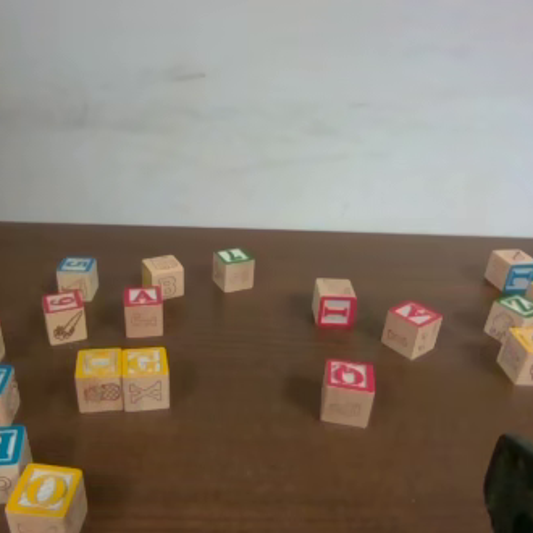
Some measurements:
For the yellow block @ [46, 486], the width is 1 inch.
